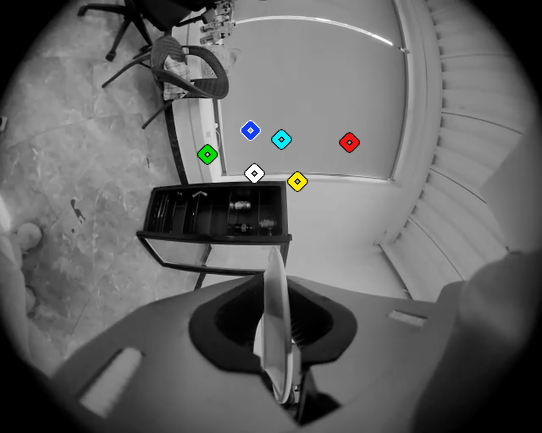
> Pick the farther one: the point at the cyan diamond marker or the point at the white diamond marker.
point at the white diamond marker
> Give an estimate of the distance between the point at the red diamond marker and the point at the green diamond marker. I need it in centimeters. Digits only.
141.9
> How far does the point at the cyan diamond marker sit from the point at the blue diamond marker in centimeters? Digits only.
31.5
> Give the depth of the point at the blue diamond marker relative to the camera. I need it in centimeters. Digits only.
109.4
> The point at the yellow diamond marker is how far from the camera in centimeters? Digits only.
120.8
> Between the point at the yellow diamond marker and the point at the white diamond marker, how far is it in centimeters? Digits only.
47.8
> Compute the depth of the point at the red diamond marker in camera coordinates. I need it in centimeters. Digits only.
111.2
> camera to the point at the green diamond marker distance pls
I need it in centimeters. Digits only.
102.5
